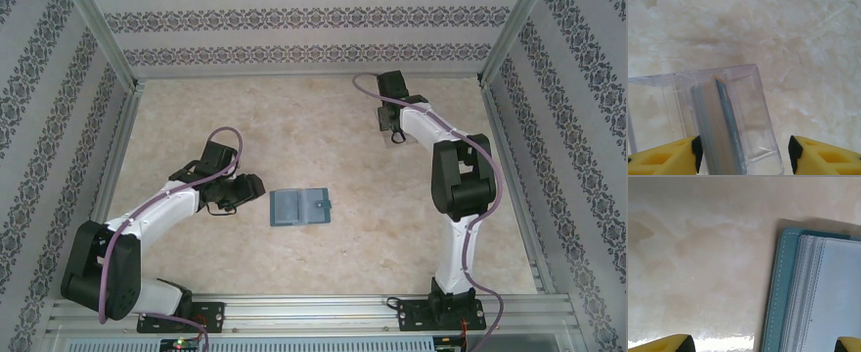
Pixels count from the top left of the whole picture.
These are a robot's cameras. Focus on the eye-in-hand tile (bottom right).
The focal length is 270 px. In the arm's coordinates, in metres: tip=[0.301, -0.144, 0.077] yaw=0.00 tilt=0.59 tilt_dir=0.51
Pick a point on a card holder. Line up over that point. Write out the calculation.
Card holder: pixel (849, 309)
Going straight down, the gripper lands at: (704, 294)
Gap right in the image ≈ 0.095 m
Gap up in the image ≈ -0.023 m
Image right, in the arm's axes = (cos(yaw), sin(yaw)) = (cos(0.00), sin(0.00)) = (1.000, 0.000)
Image up, in the arm's axes = (-sin(yaw), cos(yaw)) = (0.000, 1.000)
Move = gap right · image right + gap up · image up = 0.095 · (1.000, 0.000) + (-0.023) · (0.000, 1.000) = (0.095, -0.023) m
New position = tip + move = (0.301, -0.144) + (0.095, -0.023) = (0.396, -0.167) m
Distance to move = √(0.095² + (-0.023)²) = 0.098 m
Lined up to begin with (within 0.02 m)? 0.098 ≥ 0.02, so no
